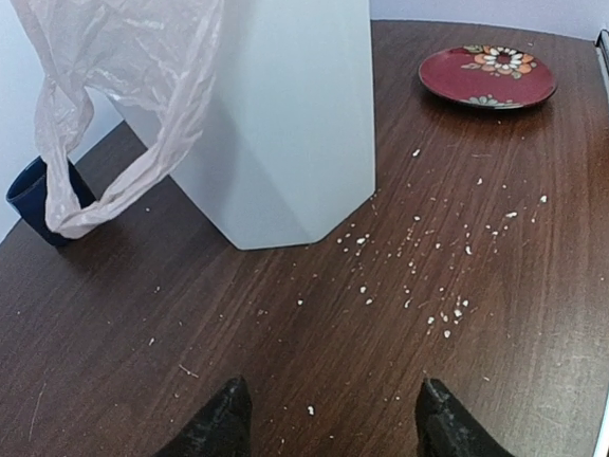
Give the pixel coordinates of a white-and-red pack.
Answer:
I can't answer that: there isn't a white-and-red pack in the photo.
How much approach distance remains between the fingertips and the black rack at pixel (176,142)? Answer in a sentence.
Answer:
This image doesn't seem to have a black rack in it.
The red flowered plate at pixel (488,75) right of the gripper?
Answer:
yes
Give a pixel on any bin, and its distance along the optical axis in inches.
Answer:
(290,108), 7.4 in
